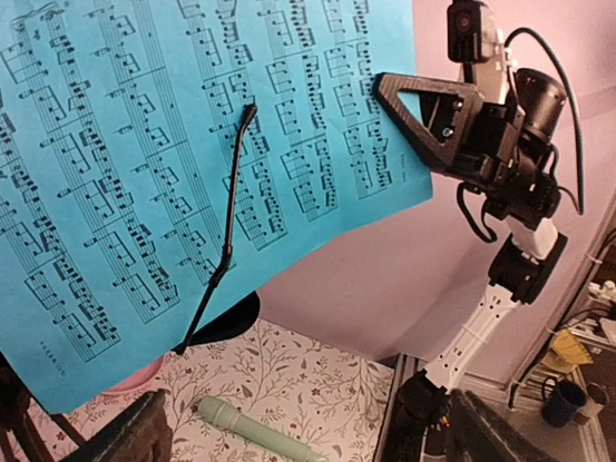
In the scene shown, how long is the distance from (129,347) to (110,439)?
13.3 cm

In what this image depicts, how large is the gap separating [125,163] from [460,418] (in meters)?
0.176

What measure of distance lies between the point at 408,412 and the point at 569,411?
42.4 cm

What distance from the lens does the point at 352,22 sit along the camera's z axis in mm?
195

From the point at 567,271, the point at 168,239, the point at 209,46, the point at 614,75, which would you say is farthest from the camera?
the point at 567,271

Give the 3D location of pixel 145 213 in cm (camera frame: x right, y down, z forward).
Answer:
(-8.3, -0.9, 18.2)

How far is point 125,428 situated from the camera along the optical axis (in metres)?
0.072

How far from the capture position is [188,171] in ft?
0.619

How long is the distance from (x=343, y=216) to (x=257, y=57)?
113 millimetres

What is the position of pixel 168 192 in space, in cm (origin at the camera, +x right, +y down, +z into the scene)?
(-7.2, -2.0, 18.6)

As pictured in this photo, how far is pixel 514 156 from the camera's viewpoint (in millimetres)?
279

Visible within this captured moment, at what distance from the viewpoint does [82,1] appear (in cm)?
13.0

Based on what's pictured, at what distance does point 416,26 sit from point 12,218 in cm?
61.7

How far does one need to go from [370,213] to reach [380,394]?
59.9cm

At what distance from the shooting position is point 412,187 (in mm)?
258

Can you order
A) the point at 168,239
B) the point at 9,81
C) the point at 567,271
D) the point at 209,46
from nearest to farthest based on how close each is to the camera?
the point at 9,81 → the point at 209,46 → the point at 168,239 → the point at 567,271

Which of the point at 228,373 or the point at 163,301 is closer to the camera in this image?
the point at 163,301

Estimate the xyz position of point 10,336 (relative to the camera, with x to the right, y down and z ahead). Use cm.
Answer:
(-15.4, 5.6, 15.0)

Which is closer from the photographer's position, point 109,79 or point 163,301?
point 109,79

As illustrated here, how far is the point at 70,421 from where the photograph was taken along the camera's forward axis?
1.627 ft

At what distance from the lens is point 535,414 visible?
71.1 cm

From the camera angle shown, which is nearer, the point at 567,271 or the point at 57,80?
the point at 57,80

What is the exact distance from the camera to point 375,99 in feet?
0.732
